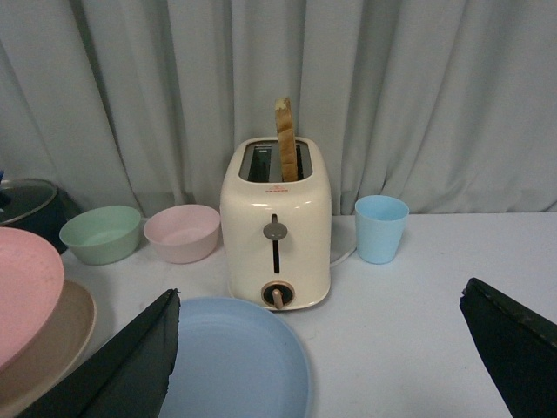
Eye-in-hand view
### Would you need to add to the pink plate at <31, 267>'s x-coordinate to reach the centre's x?
yes

### Which half of the frame is the better place to drop a tool that must not touch the part of the pink plate at <31, 267>, right or left?
right

